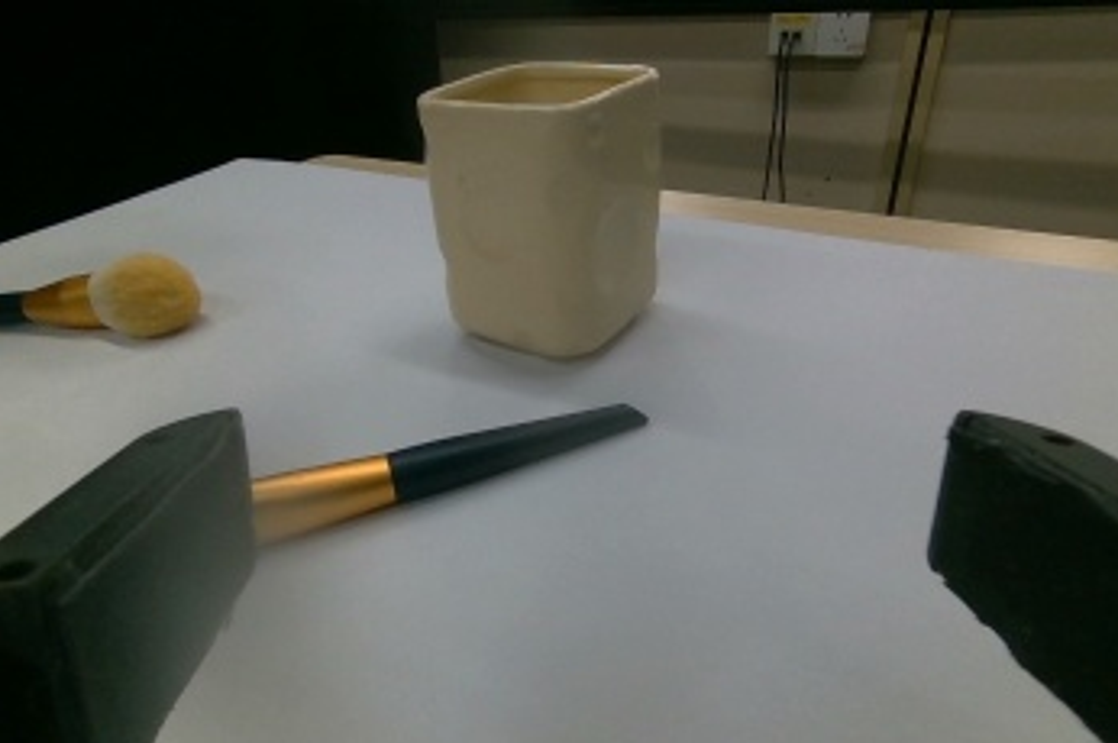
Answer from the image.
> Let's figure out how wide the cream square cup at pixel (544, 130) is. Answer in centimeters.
9.6 cm.
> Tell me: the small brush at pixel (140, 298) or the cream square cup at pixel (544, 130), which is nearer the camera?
The cream square cup.
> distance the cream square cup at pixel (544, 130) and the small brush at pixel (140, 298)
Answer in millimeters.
229 mm.
